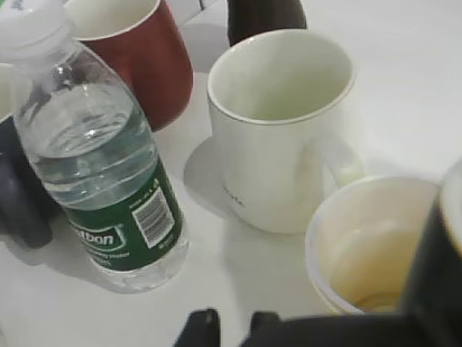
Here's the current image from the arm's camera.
Estimate the actual length of the white mug near <284, 122>. Use inches.
=> 4.6
Pick the nearer of the white mug near <284, 122> and the dark red mug near <131, 43>.
=> white mug
Width across the white mug near <284, 122>, please. Use inches.
=> 2.9
How far is the white mug near <284, 122> located from the dark red mug near <131, 43>? Use inches.
=> 5.7
